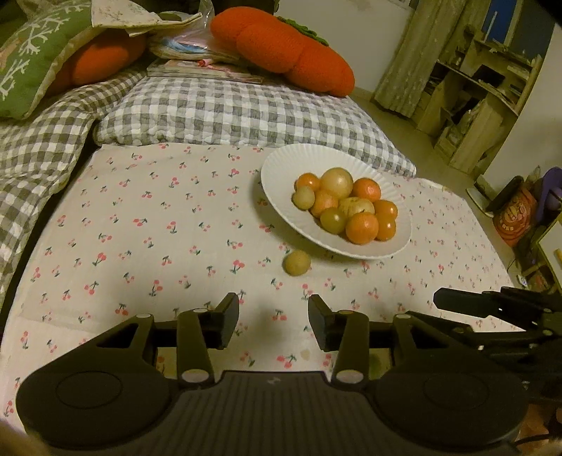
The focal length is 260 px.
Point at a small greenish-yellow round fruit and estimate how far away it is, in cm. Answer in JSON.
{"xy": [297, 262], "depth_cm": 26.9}
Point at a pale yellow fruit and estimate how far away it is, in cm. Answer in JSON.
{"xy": [336, 181], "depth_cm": 32.6}
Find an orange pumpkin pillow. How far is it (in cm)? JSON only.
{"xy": [268, 41], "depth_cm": 39.1}
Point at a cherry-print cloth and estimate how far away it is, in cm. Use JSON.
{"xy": [158, 230], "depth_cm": 28.0}
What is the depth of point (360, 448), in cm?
3.5
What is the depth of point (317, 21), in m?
1.603
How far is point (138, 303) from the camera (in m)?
0.221
